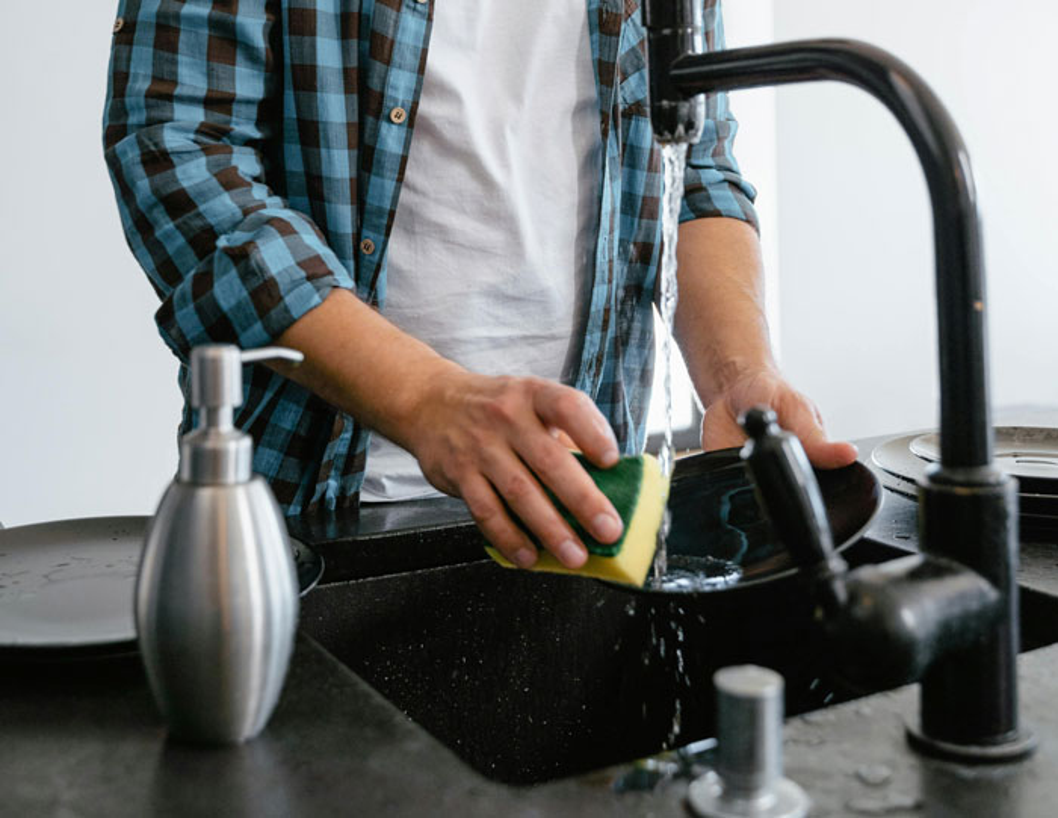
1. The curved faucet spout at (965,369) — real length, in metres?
About 0.323 m.
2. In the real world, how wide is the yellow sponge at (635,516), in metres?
Looks like 0.069 m.
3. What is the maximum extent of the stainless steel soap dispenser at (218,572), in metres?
Roughly 0.176 m.
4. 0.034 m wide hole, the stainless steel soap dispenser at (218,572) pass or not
No.
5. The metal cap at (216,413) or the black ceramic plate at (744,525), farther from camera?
The black ceramic plate is further.
